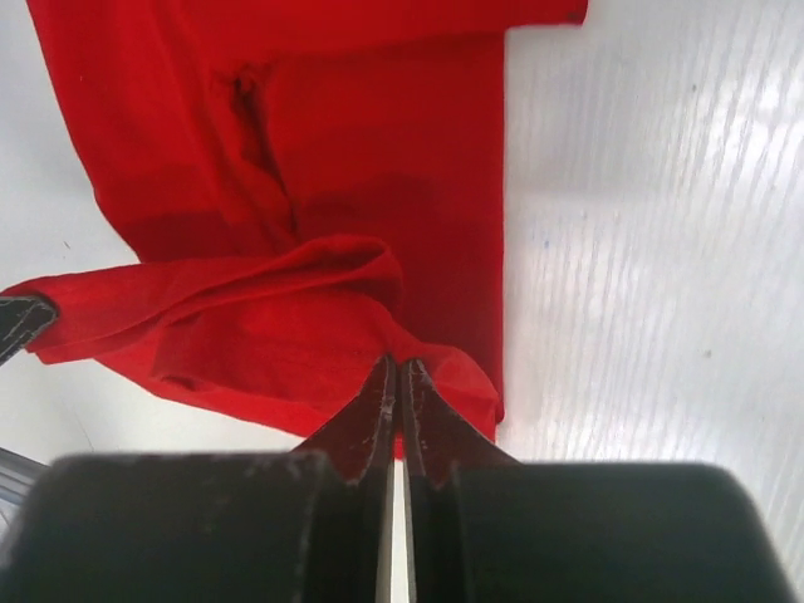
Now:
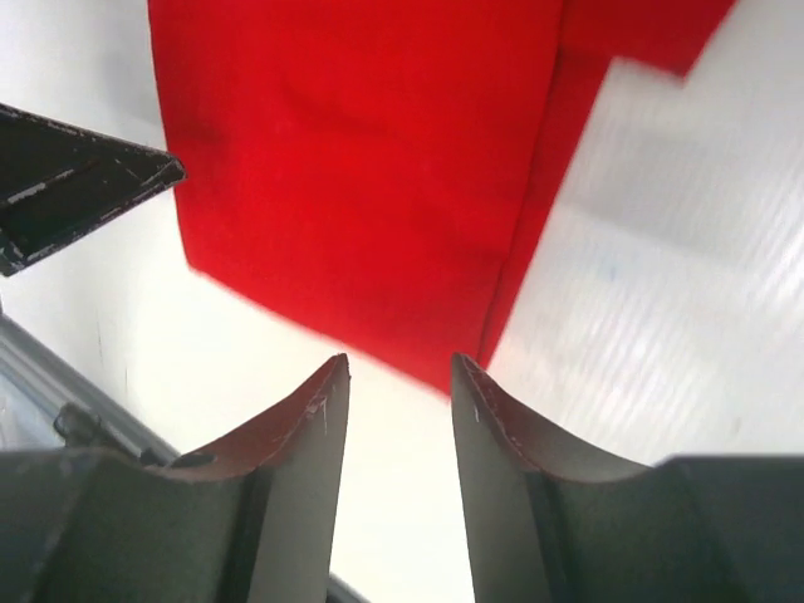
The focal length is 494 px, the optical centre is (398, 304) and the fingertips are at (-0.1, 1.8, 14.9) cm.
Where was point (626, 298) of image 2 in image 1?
[567, 259]
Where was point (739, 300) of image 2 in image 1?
[672, 232]
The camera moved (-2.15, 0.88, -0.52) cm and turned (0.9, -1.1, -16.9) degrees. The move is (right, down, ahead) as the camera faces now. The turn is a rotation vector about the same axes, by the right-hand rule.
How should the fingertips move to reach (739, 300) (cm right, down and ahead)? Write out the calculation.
In image 1: (672, 232)
Lens distortion: small
Corrected for the turn = (672, 232) rotated by (-0.9, 1.1, 16.9) degrees = (692, 324)
Disparity in x = 692 - 739 = -47 px
Pixels from centre = 692 - 398 = 294 px
Depth = (focal length * move right - pixels from centre * move ahead) / disparity = (494 * (-2.15) - 294 * (-0.52)) / (-47) = (-1062.1 - (-152.88)) / (-47) = -909.22 / (-47) = 19.3 cm
Right of the camera: about 13.5 cm
Down from the camera: about -0.1 cm
From the fingertips = (right, down, depth) - fingertips = (13.5, -0.1, 19.3) - (-0.1, 1.8, 14.9) = (13.6, -1.9, 4.4) cm
Between the fingers? no
